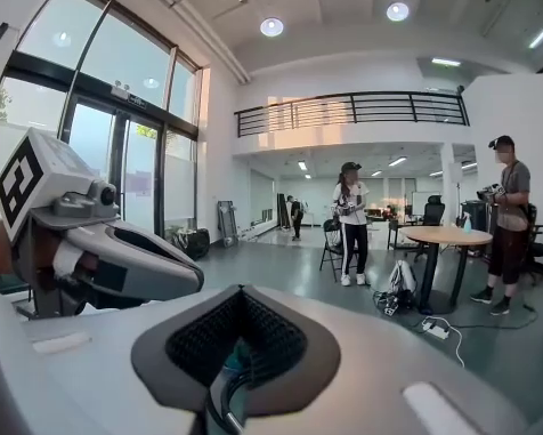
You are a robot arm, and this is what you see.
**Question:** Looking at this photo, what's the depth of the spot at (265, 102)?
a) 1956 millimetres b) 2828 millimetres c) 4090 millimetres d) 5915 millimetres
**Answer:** c) 4090 millimetres

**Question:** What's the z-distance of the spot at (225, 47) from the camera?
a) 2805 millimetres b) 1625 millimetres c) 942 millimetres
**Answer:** a) 2805 millimetres

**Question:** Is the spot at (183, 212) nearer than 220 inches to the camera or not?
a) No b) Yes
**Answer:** b) Yes

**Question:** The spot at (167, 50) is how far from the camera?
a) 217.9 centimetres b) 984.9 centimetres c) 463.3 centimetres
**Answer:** a) 217.9 centimetres

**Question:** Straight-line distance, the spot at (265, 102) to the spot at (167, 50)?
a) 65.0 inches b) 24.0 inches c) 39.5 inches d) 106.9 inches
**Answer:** d) 106.9 inches

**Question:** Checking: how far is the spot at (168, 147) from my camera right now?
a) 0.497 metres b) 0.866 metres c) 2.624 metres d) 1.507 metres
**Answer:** c) 2.624 metres

